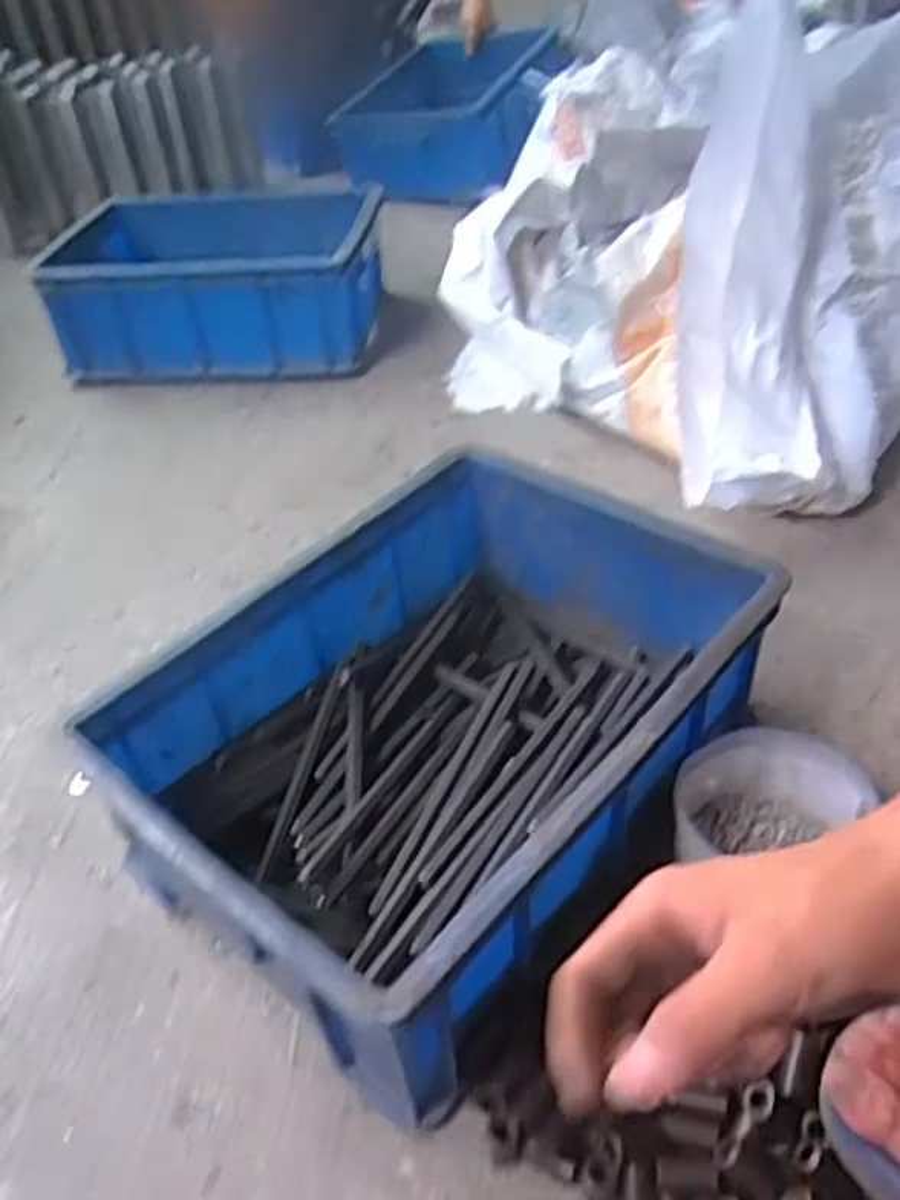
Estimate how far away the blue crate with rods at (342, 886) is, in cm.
63.5
